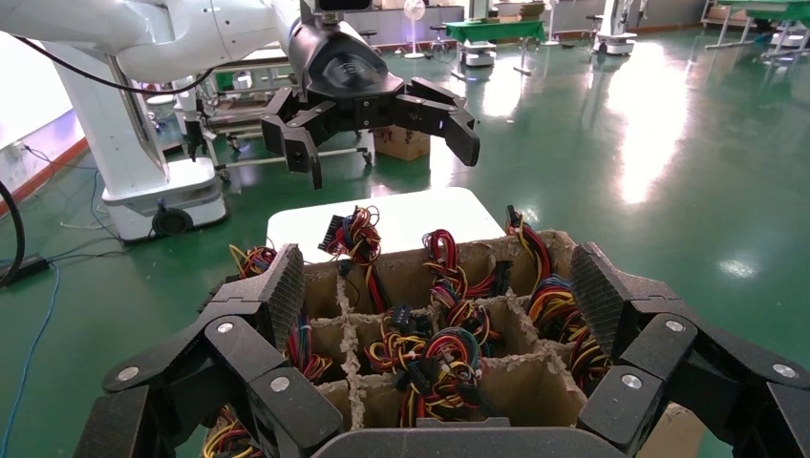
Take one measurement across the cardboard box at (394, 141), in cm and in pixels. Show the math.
Real span ≈ 42.5 cm
Endpoints: (373, 137), (429, 149)
Apparent span = √((429 − 373)² + (149 − 137)²) = 57 px
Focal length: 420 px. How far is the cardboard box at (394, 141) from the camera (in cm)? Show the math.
Depth = focal length × real span / apparent span = 420 × 42.5 / 57 = 313.2 cm
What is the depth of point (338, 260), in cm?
50.2
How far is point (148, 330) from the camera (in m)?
1.755
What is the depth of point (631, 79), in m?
4.862
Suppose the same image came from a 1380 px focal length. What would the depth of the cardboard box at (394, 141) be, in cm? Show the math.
Depth = focal length × real span / apparent span = 1380 × 42.5 / 57 = 1028.9 cm
